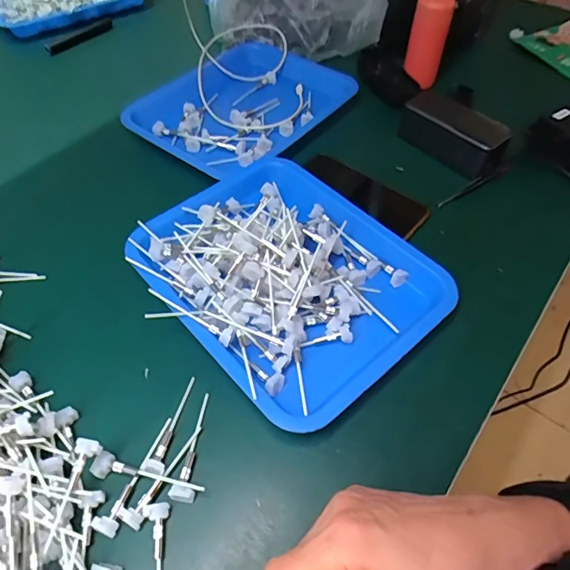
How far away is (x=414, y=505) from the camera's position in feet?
0.812

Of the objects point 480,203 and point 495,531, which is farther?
point 480,203

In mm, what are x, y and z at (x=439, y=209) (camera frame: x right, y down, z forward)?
(181, -89, 528)

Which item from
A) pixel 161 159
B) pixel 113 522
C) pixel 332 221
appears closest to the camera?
pixel 113 522

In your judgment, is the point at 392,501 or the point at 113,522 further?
the point at 113,522

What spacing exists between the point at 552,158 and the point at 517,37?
0.382 meters

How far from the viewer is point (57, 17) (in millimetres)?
813

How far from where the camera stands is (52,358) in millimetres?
421

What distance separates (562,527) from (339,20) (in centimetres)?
71.2

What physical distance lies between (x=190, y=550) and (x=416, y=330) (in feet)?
0.843

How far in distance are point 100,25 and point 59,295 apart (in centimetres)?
59.6

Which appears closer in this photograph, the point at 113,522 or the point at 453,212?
the point at 113,522

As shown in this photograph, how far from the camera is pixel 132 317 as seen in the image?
446mm

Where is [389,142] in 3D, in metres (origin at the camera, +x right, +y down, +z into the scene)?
(0.151, -0.206, 0.648)

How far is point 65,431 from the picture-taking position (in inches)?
14.45

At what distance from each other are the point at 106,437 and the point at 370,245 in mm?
312

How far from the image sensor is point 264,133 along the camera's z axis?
0.610 metres

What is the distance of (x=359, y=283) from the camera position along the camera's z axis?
462 mm

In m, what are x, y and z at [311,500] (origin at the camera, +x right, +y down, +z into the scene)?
(0.020, 0.163, 0.340)

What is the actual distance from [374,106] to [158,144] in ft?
1.072

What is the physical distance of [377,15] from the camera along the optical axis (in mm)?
659

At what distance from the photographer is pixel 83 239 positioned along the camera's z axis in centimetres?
50.4

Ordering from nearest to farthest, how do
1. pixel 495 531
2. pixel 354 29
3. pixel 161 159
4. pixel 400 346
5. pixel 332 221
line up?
pixel 495 531, pixel 400 346, pixel 332 221, pixel 161 159, pixel 354 29
